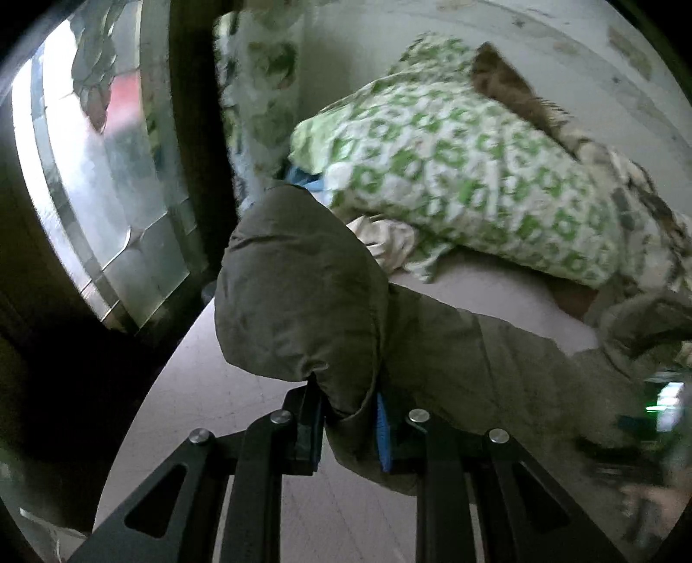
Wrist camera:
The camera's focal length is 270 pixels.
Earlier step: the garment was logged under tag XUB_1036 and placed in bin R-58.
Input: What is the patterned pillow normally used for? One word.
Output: Sleeping
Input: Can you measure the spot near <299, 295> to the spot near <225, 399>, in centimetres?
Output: 21.2
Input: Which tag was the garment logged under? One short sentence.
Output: The garment was logged under tag XUB_1036.
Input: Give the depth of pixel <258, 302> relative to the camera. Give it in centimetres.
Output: 9.7
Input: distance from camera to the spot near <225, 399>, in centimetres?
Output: 24.4
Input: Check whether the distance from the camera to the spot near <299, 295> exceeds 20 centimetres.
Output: no
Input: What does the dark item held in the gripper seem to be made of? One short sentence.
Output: It seems to be made of fabric.
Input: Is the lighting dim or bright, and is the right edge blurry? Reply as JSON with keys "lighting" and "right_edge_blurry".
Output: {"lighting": "dim", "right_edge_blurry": true}
